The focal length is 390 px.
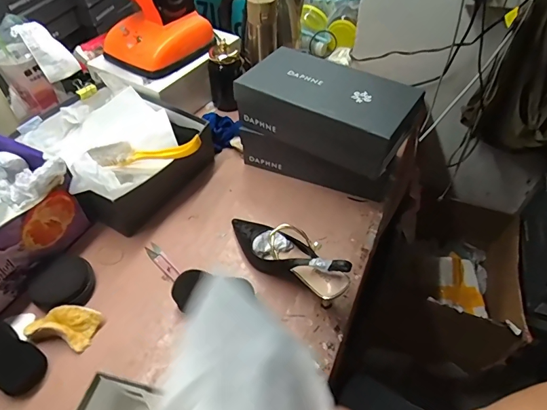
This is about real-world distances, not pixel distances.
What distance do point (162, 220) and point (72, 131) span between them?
0.308 meters

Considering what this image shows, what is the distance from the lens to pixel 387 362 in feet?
3.907

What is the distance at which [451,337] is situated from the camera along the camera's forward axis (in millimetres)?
978

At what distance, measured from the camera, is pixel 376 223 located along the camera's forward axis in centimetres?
72.9

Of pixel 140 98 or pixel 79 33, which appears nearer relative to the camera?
pixel 140 98

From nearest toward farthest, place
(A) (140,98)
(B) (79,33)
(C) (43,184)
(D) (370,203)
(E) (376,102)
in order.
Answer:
1. (C) (43,184)
2. (E) (376,102)
3. (D) (370,203)
4. (A) (140,98)
5. (B) (79,33)

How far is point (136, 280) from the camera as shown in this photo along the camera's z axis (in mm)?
650

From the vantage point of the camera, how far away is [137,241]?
702 mm

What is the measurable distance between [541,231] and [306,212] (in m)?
0.599

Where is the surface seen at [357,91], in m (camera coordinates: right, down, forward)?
(0.143, -0.191, 0.663)

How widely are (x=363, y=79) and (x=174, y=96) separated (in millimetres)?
422

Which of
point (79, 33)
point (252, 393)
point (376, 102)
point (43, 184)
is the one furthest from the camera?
point (79, 33)

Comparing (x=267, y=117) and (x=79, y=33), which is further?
(x=79, y=33)

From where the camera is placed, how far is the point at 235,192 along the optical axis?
0.785 metres

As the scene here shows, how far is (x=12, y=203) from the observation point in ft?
1.996

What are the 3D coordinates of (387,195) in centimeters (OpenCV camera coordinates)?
(22.6, -1.8, 77.5)

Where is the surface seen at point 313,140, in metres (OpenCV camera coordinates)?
(0.071, -0.114, 0.687)

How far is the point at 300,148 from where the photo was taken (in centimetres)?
71.9

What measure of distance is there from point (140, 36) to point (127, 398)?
0.700 meters

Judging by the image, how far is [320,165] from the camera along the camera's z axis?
727mm

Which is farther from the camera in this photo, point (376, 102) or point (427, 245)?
point (427, 245)

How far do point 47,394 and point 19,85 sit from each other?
0.610 m

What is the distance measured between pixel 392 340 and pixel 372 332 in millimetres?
59
